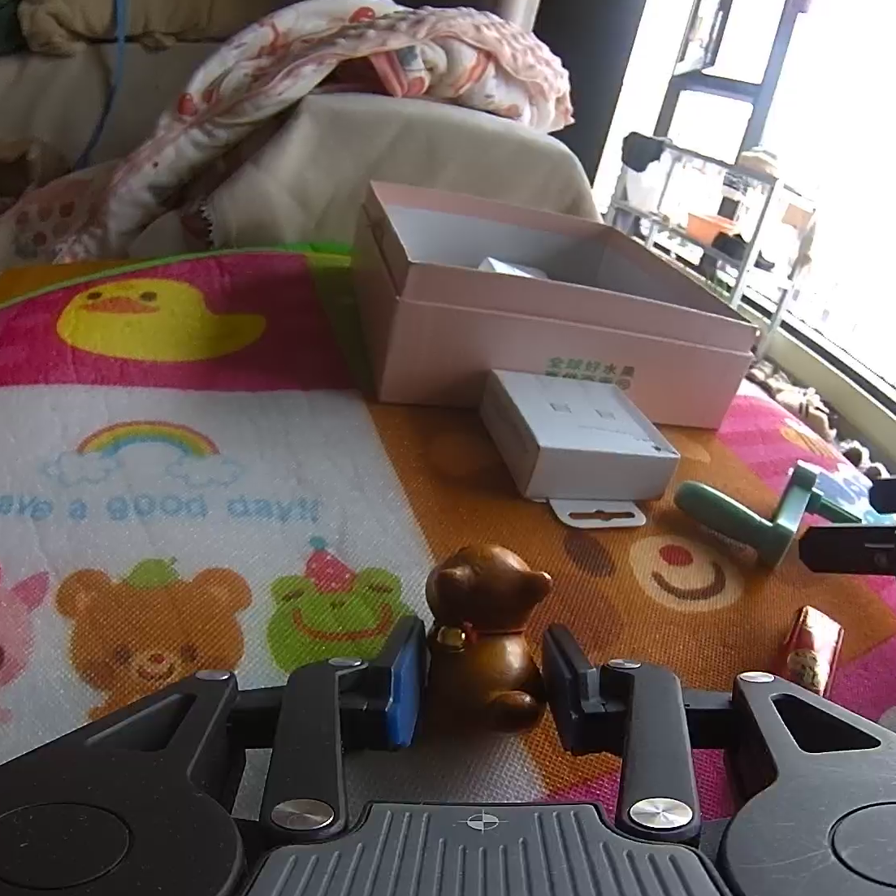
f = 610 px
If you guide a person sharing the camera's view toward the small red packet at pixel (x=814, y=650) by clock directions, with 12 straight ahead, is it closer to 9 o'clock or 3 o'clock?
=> 3 o'clock
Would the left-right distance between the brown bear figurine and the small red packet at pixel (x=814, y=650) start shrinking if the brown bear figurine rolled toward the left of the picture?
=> No
